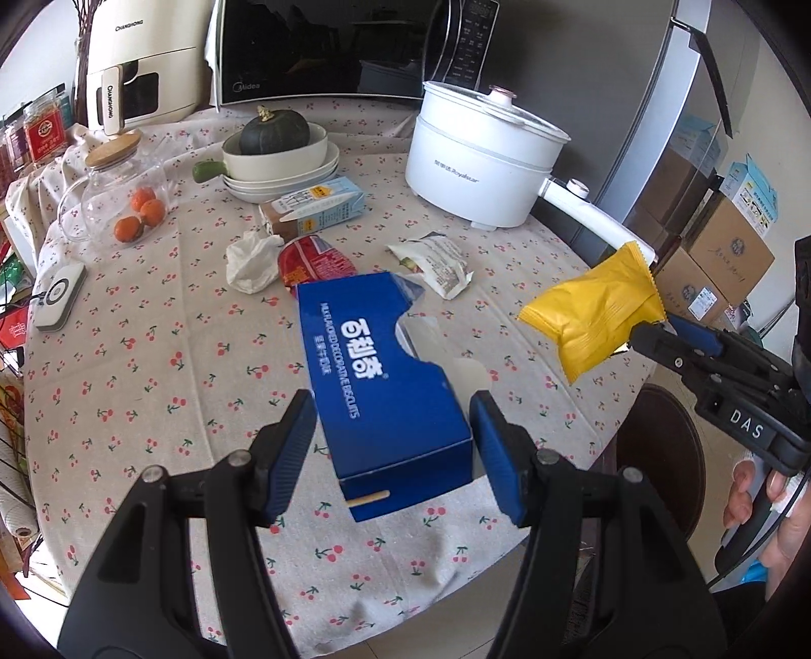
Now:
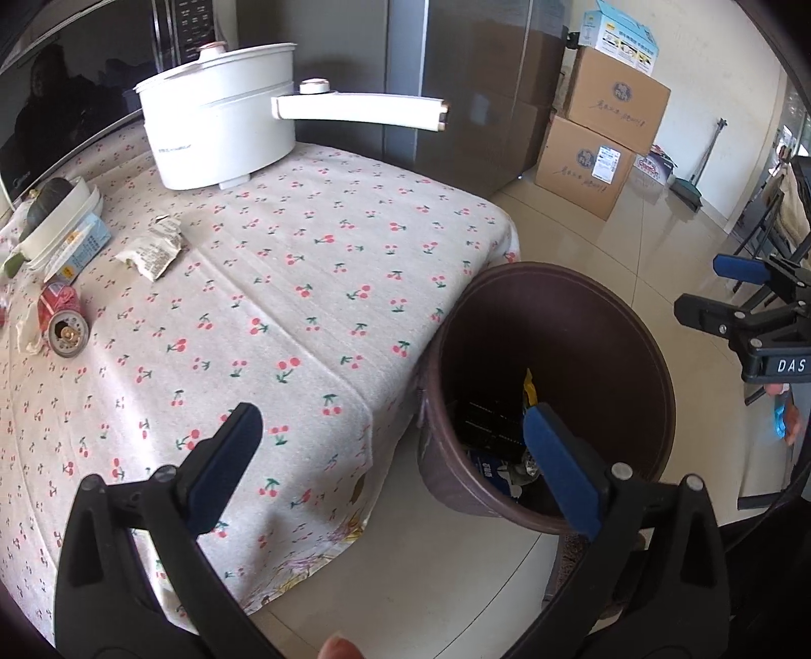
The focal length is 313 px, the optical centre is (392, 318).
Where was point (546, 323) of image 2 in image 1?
[646, 428]
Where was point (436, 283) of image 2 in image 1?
[630, 388]
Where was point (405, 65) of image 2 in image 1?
[623, 190]
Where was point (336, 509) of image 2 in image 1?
hidden
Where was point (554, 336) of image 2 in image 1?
[645, 438]
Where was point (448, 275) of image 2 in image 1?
[635, 385]
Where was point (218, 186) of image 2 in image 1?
[470, 223]
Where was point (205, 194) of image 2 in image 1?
[458, 224]
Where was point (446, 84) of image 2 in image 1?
[638, 215]
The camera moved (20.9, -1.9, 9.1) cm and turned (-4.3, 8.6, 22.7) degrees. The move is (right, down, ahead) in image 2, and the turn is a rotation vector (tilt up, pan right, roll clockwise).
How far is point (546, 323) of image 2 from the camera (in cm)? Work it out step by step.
In image 1: (646, 428)
Lens distortion: too large to triangulate
Depth by eye ~ 34.0 cm
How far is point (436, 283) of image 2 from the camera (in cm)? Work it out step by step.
In image 1: (630, 388)
Lens distortion: too large to triangulate
Depth by eye ~ 23.1 cm
